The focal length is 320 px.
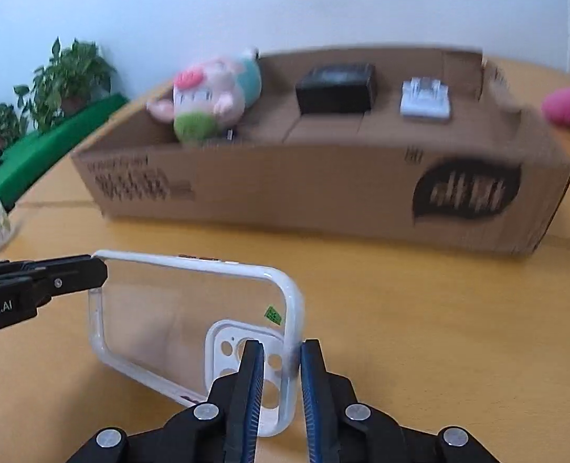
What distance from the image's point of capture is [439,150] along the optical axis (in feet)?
0.54

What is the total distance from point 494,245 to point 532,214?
39 millimetres

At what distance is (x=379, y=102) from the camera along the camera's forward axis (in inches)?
16.68

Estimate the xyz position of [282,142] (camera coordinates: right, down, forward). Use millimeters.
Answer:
(-1, -56, 199)

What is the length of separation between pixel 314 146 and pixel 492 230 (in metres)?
0.13

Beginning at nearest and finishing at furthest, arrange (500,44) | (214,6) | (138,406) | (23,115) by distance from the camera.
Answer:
(138,406), (500,44), (214,6), (23,115)

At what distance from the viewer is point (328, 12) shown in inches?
31.09

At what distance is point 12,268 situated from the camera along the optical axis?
5.80 inches

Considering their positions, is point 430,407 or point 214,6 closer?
point 430,407

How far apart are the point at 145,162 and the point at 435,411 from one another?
10.91 inches

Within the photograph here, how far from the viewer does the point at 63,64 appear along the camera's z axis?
37.71 inches

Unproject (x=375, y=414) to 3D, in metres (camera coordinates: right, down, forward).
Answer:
(0.023, 0.046, 0.070)

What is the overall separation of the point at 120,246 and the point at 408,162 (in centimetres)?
27.7

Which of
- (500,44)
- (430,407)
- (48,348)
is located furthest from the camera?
(500,44)

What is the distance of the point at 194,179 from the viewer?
250 mm

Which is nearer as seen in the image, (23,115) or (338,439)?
(338,439)

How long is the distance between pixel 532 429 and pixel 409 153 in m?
0.17

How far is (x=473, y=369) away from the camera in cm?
14.9

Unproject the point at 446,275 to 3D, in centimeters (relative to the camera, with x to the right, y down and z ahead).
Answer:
(11.2, 2.8, 20.1)

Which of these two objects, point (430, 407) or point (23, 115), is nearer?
point (430, 407)

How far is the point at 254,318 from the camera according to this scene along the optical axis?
0.444ft

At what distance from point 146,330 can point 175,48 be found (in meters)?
1.17

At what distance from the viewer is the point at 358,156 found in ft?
0.61
